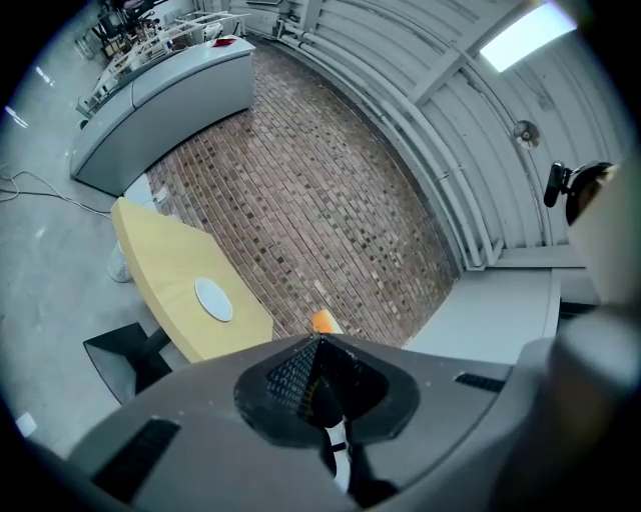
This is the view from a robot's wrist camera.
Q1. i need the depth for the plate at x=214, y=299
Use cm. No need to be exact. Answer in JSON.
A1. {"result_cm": 42}

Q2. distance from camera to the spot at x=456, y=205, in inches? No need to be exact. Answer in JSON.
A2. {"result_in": 45}

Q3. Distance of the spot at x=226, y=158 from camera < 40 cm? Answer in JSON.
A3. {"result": false}

